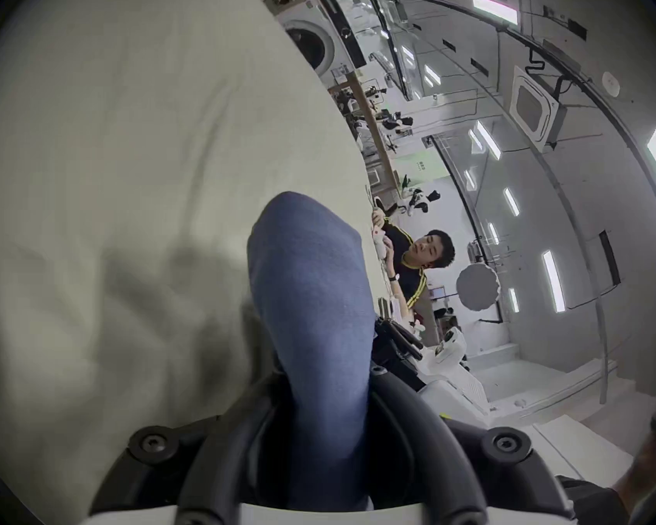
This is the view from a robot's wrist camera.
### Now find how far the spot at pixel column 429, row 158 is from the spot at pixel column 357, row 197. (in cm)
529.6 cm

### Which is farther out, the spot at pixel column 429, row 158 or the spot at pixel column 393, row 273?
The spot at pixel column 429, row 158

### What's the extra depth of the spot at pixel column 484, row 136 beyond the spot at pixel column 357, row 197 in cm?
317.4 cm

